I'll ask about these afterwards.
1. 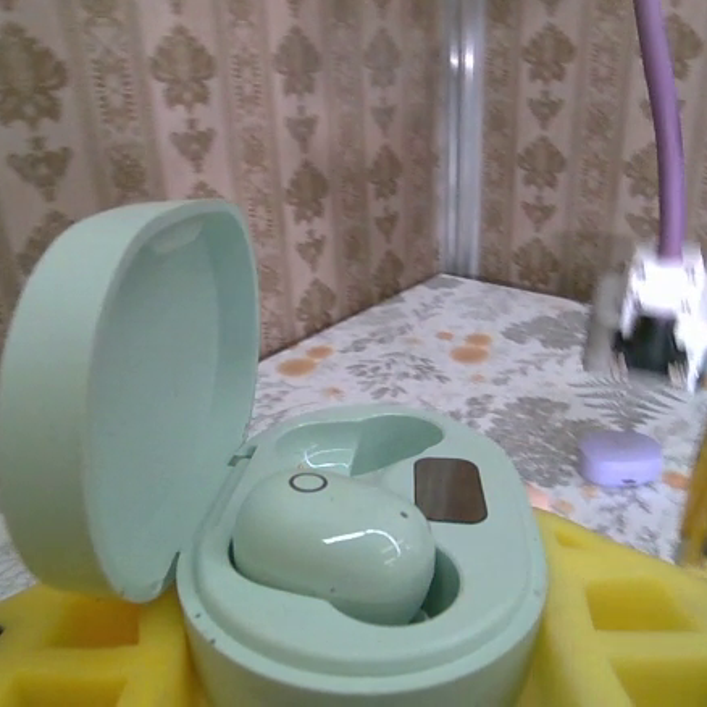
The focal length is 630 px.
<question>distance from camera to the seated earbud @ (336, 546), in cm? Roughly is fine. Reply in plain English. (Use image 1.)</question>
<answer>The seated earbud @ (336, 546) has a depth from the camera of 6 cm.</answer>
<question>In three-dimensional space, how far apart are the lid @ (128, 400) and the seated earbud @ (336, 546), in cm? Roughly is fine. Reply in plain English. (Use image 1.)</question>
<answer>The segment joining the lid @ (128, 400) and the seated earbud @ (336, 546) has a length of 3 cm.</answer>
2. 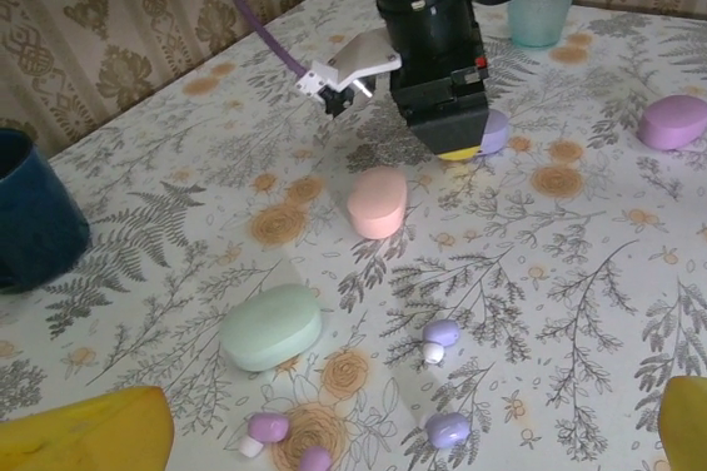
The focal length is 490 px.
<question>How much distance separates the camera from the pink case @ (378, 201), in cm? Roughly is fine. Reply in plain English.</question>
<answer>The depth of the pink case @ (378, 201) is 35 cm.</answer>
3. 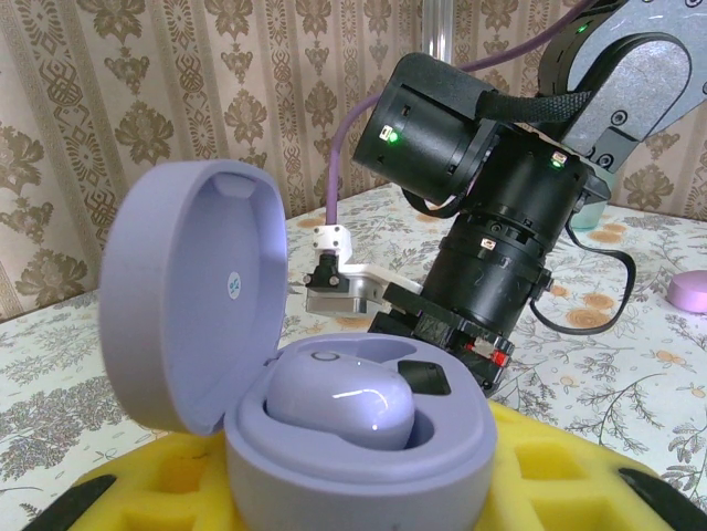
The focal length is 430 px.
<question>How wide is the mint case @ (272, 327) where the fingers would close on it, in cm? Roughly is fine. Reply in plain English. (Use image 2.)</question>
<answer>The span of the mint case @ (272, 327) from edge to edge is 6 cm.</answer>
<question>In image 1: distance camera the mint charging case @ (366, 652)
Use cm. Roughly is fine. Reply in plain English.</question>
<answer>The picture puts the mint charging case @ (366, 652) at a depth of 5 cm.</answer>
